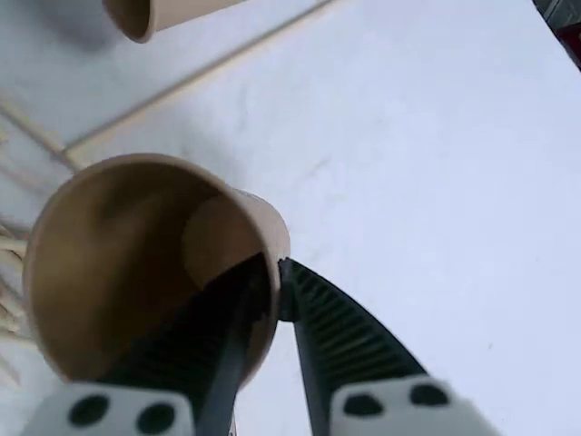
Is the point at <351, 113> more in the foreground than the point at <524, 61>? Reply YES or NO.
YES
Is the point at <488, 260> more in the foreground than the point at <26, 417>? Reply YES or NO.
NO
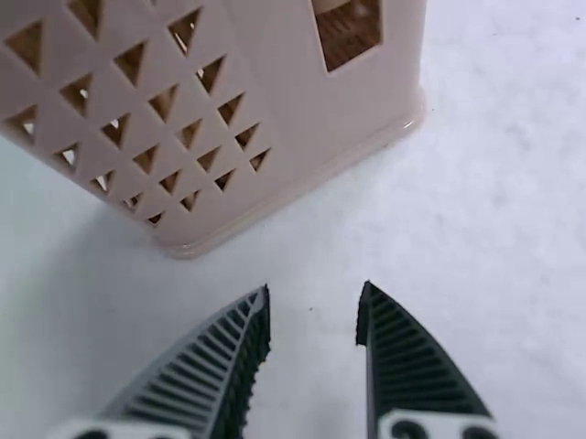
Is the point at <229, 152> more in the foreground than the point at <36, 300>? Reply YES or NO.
YES
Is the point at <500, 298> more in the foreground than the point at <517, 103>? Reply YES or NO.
YES
